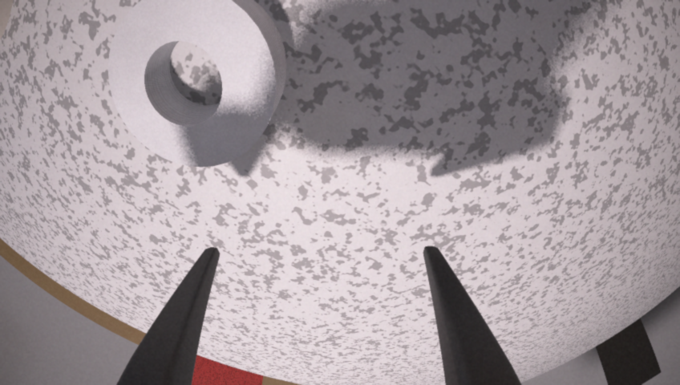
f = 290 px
Pick the farther one: the spot at pixel (x=228, y=285) or the spot at pixel (x=120, y=188).

the spot at pixel (x=228, y=285)

If you stretched a string from the spot at pixel (x=471, y=223) straight to the spot at pixel (x=475, y=259), how long would it be (cm)? Say it as you would aloud.

four centimetres

Need to know the nearer one: the spot at pixel (x=611, y=293) or the spot at pixel (x=393, y=216).

the spot at pixel (x=393, y=216)

Order the spot at pixel (x=475, y=259) and the spot at pixel (x=105, y=68) by distance to the camera: which is closest?

the spot at pixel (x=105, y=68)

How much distance separates the camera from the spot at pixel (x=471, y=223) (cm)? Say it as you would aloud.

fifteen centimetres

